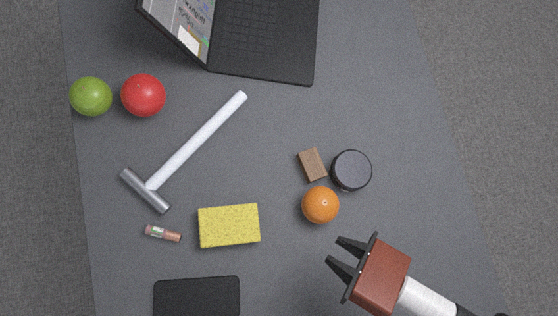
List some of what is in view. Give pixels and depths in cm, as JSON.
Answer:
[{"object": "block", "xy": [311, 164], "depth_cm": 75.6}, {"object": "can", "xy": [350, 170], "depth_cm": 75.7}, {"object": "hammer", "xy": [178, 158], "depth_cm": 72.2}, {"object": "sponge", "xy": [228, 225], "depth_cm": 70.1}]

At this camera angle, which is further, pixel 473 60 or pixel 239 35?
pixel 473 60

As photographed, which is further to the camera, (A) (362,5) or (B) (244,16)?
(A) (362,5)

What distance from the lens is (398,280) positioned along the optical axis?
0.525 m

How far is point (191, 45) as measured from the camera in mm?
731

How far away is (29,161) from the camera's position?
58.47 inches

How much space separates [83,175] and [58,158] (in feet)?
3.094

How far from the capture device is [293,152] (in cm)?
78.5

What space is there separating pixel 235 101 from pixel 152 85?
161 millimetres

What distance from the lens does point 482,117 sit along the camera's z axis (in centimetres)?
183.6

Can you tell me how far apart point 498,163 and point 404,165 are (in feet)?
4.096

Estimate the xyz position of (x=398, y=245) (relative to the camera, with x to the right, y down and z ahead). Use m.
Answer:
(0.247, 0.182, 0.773)

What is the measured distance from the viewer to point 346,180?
75.2 centimetres

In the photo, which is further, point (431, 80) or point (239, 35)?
point (431, 80)

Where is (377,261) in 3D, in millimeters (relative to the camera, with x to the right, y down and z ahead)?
(142, 149, 540)

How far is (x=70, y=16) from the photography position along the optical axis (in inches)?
30.74

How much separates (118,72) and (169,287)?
44.0 centimetres

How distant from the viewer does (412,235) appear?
2.568 ft
